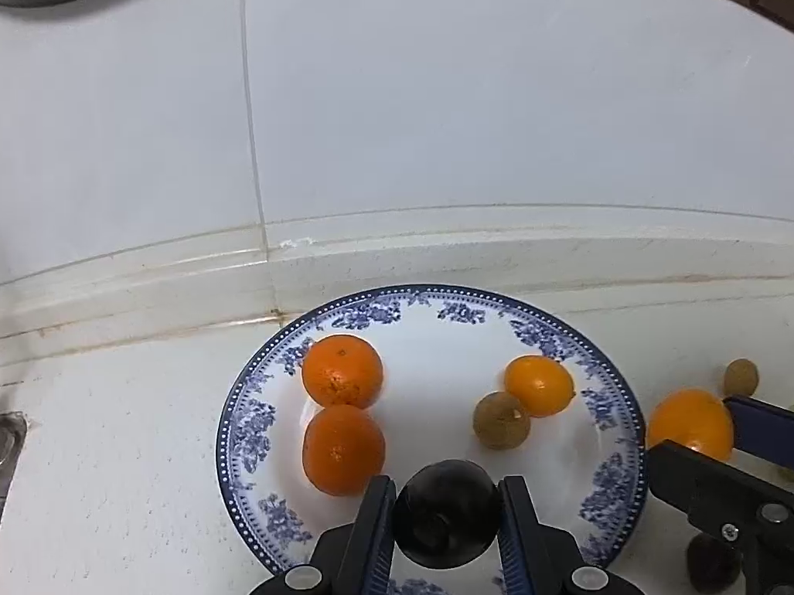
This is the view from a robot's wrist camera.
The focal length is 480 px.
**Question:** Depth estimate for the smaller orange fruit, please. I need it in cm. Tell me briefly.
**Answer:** Maybe 23.4cm.

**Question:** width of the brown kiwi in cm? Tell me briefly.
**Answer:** roughly 2.5cm

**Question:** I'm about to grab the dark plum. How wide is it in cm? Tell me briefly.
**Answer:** I'd estimate 2.5cm.

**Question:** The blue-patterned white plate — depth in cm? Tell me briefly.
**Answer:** 22.5cm.

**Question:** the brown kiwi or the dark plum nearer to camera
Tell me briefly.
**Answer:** the dark plum

